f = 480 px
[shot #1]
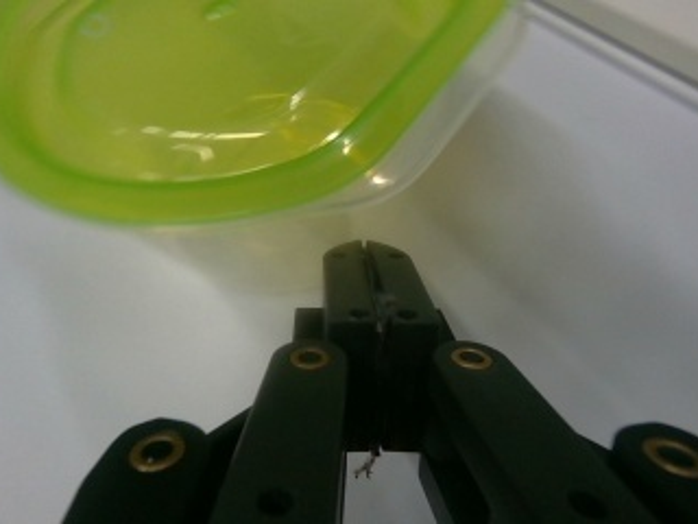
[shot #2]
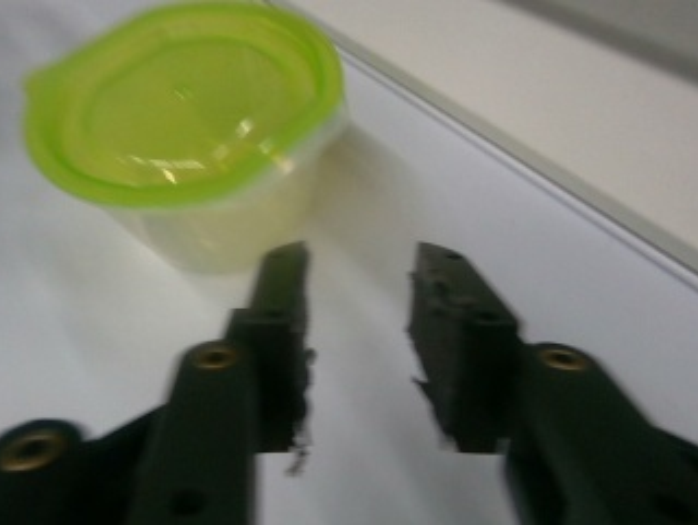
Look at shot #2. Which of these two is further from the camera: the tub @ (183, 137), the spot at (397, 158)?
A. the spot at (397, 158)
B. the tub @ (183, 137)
A. the spot at (397, 158)
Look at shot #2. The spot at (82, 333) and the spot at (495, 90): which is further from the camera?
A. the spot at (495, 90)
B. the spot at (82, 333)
A. the spot at (495, 90)
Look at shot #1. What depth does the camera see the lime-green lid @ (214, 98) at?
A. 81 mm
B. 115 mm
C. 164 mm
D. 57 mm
C. 164 mm
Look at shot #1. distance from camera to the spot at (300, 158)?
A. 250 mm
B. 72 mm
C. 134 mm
C. 134 mm
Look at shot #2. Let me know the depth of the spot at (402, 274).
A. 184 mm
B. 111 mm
A. 184 mm
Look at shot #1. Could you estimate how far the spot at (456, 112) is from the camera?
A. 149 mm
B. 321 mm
A. 149 mm
